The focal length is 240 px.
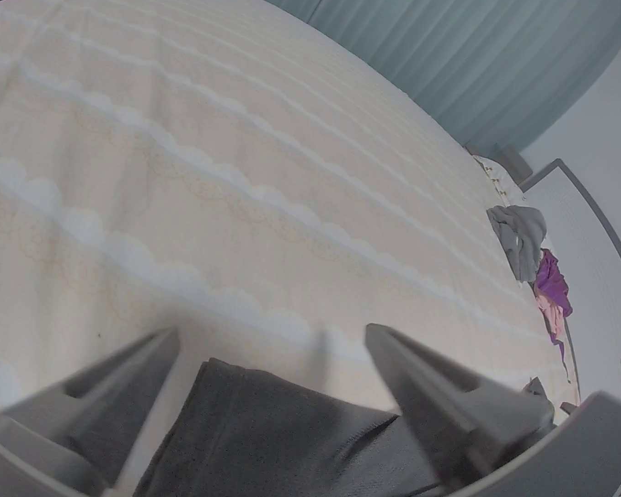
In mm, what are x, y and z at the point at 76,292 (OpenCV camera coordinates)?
(-92, 22, 69)

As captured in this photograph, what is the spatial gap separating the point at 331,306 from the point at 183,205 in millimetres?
102

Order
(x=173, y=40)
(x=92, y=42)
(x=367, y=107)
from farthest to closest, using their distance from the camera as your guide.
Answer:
(x=367, y=107) → (x=173, y=40) → (x=92, y=42)

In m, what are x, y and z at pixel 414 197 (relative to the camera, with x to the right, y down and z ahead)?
(0.138, -0.064, 0.300)

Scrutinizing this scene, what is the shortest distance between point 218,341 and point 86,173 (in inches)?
4.27

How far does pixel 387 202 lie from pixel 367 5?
138.5 cm

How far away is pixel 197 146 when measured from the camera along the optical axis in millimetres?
136

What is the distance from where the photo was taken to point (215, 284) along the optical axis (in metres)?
0.109

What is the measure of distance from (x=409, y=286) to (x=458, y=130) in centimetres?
174.5

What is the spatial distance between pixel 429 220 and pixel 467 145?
1.684 metres

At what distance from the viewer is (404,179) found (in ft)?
1.025

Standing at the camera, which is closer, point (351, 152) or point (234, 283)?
point (234, 283)

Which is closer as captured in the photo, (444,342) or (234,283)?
(234,283)

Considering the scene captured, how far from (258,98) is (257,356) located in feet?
0.733

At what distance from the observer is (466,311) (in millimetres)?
247

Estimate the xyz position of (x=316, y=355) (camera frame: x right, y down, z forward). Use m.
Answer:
(0.004, 0.057, 0.123)

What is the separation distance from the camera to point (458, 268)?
0.282 metres

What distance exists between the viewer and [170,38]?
178mm

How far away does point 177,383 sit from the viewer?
8.2 centimetres

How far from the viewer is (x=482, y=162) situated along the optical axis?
1.201 m

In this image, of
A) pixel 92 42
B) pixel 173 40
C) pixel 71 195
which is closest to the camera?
pixel 71 195

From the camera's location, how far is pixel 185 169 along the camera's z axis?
12.4 centimetres

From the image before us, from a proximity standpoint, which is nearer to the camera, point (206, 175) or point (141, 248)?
point (141, 248)
